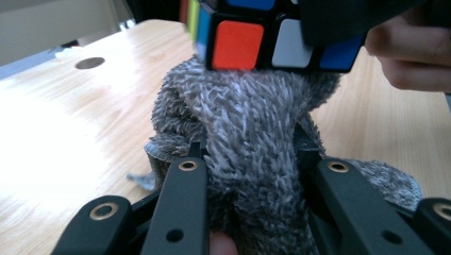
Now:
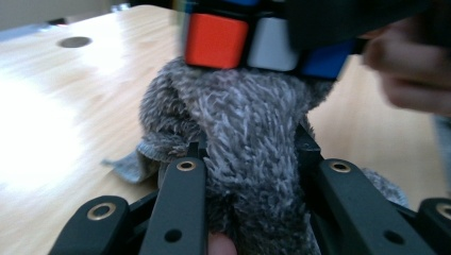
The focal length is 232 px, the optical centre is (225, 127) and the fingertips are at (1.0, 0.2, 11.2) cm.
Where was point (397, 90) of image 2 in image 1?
[400, 73]
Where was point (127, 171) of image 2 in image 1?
[148, 182]
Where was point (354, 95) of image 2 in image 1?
[365, 86]
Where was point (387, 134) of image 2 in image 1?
[401, 121]
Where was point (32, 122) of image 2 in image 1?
[60, 141]
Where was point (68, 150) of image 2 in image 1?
[93, 165]
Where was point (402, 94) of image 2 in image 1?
[406, 76]
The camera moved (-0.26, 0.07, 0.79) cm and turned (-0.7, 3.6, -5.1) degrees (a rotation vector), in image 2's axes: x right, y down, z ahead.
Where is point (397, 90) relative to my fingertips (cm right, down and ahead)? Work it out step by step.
Match in image 1: (400, 73)
Lens distortion: small
Without the rotation = (400, 73) rotated by (0.7, -3.6, 5.1) degrees = (383, 87)
Disparity in x = 383 - 397 = -14 px
Pixels from centre = 383 - 225 = 158 px
Depth = (focal length · move right - pixels from centre · move ahead) / disparity = (232 · (-0.26) - 158 · 0.79) / (-14) = (-60.32 - 124.82) / (-14) = -185.14 / (-14) = 13.2 cm
Right of the camera = (x - centre x) · depth / focal length = (397 - 225) · 13.2 / 232 = 9.8 cm
Down from the camera = (y - centre y) · depth / focal length = (90 - 127) · 13.2 / 232 = -2.1 cm
From the fingertips = (right, down, depth) - fingertips = (9.8, -2.1, 13.2) - (1.0, 0.2, 11.2) = (8.8, -2.3, 2.0) cm
If I closed now, would that point be between the fingertips? no
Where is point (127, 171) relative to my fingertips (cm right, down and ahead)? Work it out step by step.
Match in image 1: (148, 182)
Lens distortion: small
Without the rotation = (148, 182) rotated by (0.7, -3.6, 5.1) degrees = (127, 172)
Disparity in y = 172 - 171 = 1 px, too small to triangulate
Estimated depth ≈ 18.7 cm
Right of the camera = (x - centre x) · depth / focal length = (127 - 225) · 18.7 / 232 = -7.9 cm
Down from the camera = (y - centre y) · depth / focal length = (171 - 127) · 18.7 / 232 = 3.5 cm
From the fingertips = (right, down, depth) - fingertips = (-7.9, 3.5, 18.7) - (1.0, 0.2, 11.2) = (-8.9, 3.3, 7.5) cm
If I closed now, would that point be between the fingertips? no
